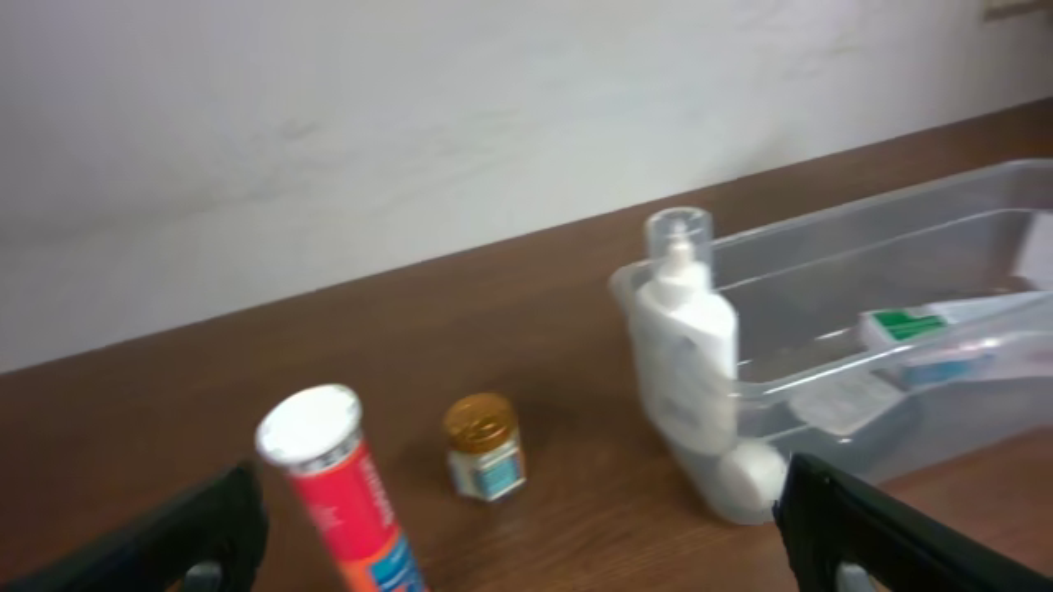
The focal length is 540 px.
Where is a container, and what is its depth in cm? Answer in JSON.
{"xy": [923, 245], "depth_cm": 37.5}
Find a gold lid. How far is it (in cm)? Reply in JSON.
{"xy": [481, 416], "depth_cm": 29.8}
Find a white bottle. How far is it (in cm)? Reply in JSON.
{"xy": [685, 321], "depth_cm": 26.8}
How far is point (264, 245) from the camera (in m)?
0.57
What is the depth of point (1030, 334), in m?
0.26
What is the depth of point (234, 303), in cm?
58.8
